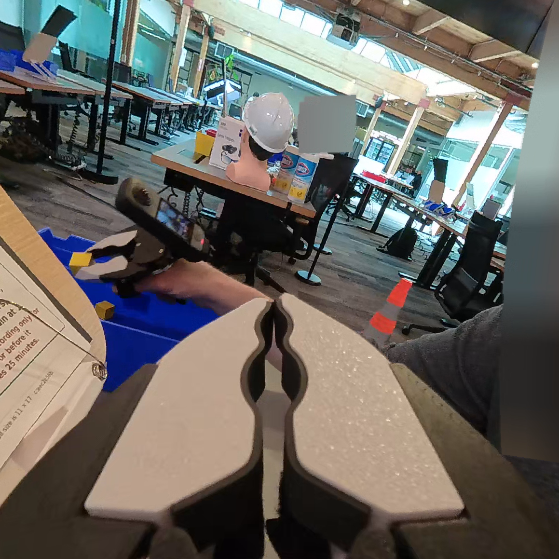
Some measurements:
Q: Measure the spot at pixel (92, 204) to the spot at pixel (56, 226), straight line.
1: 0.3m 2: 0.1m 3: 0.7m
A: 3
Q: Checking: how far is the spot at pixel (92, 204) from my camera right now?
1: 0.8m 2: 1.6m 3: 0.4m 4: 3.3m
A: 4
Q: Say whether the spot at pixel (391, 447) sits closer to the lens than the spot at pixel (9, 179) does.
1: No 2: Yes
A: 2
